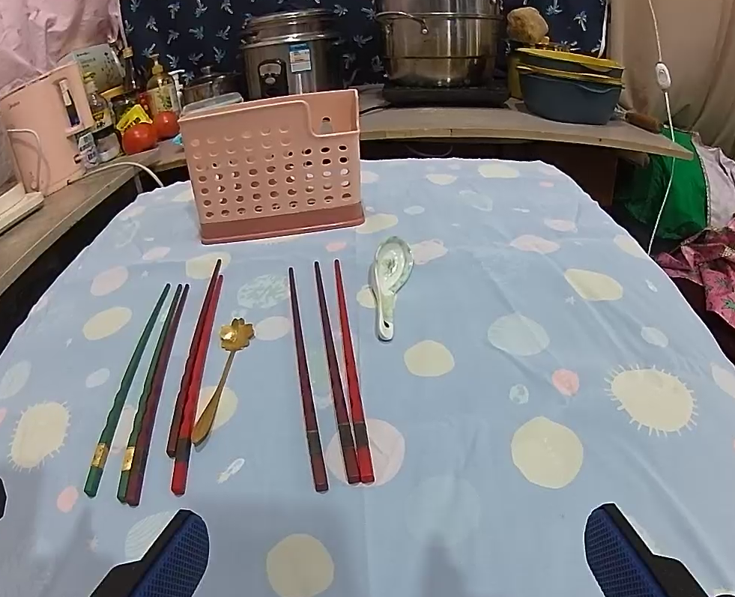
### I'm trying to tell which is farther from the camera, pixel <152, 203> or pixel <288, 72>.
pixel <288, 72>

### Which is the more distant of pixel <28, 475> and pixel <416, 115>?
pixel <416, 115>

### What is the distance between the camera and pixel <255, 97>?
around 1057 mm

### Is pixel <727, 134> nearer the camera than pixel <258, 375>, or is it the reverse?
pixel <258, 375>

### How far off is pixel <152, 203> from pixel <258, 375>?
around 464 mm

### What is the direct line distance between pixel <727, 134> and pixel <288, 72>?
around 1239 mm

